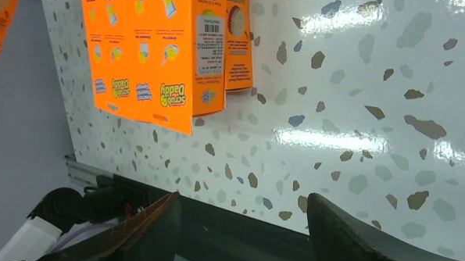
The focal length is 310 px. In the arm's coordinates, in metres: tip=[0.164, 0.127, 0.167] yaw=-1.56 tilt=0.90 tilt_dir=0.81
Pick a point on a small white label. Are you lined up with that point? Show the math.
Small white label: at (209, 26)
Going straight down, the gripper lands at: (370, 141)
Gap right in the picture ~ -0.123 m
Gap up in the picture ~ 0.095 m
Picture right, in the arm's axes = (cos(yaw), sin(yaw)) = (cos(-1.56), sin(-1.56)) = (0.011, -1.000)
Picture up, in the arm's axes = (-sin(yaw), cos(yaw)) = (1.000, 0.011)
Move = gap right * picture right + gap up * picture up = -0.123 * (0.011, -1.000) + 0.095 * (1.000, 0.011) = (0.094, 0.124) m
Goal = tip + move = (0.164, 0.127) + (0.094, 0.124) = (0.258, 0.251) m
Distance to move = sqrt(0.094**2 + 0.124**2) = 0.156 m
Lined up (within 0.02 m)? 0.156 >= 0.02, so no
